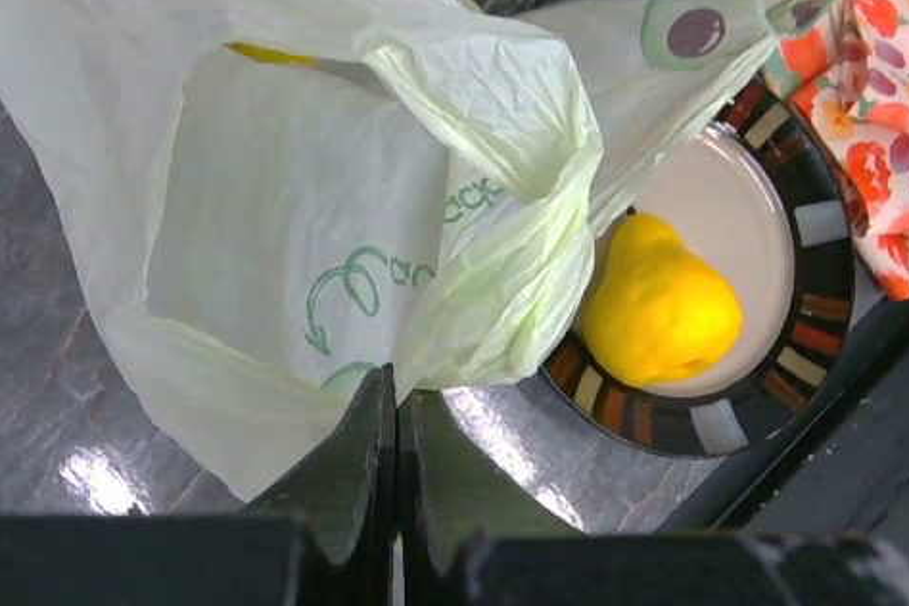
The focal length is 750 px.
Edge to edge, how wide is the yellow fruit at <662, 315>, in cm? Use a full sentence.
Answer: The yellow fruit at <662, 315> has a width of 6.8 cm.
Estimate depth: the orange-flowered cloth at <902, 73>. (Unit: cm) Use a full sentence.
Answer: Along the camera's viewing axis, the orange-flowered cloth at <902, 73> is 44.6 cm out.
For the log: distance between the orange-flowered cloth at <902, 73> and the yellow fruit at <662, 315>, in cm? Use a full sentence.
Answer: The 3D distance between the orange-flowered cloth at <902, 73> and the yellow fruit at <662, 315> comes to 24.7 cm.
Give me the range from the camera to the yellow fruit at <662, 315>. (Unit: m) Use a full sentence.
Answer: From the viewpoint of this photo, the yellow fruit at <662, 315> is 0.349 m away.
